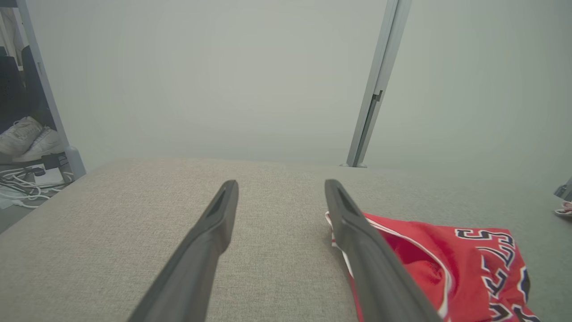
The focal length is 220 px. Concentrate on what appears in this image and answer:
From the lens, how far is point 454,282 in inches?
6.69

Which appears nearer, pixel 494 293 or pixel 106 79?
pixel 494 293

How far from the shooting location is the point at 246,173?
1.354 ft

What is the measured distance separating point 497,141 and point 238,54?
970 millimetres

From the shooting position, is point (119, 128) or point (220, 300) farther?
point (119, 128)

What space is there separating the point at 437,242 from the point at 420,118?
675mm

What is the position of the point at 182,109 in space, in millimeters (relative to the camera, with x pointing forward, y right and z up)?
(684, -325, 190)

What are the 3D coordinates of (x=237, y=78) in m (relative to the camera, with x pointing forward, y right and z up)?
(0.655, -0.144, 0.278)

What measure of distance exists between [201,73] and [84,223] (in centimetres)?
51.8

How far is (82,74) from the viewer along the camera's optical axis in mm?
614

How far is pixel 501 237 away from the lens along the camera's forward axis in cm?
22.8

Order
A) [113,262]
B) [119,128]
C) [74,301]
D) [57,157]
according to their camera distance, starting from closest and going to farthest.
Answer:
[74,301]
[113,262]
[119,128]
[57,157]

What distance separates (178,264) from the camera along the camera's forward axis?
0.204 feet

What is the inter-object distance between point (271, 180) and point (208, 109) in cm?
42.3

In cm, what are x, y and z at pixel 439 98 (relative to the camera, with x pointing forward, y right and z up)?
(71.6, 51.4, 24.1)

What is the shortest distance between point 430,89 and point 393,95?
0.125 meters

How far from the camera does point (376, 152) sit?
79.7 cm

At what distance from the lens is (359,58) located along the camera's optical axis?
0.651 metres

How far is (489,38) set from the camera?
0.636 m

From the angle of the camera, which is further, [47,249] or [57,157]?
[57,157]

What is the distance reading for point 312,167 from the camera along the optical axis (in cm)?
46.3

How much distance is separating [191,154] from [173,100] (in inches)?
7.16

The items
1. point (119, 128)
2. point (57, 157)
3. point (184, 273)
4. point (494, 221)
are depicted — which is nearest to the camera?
point (184, 273)
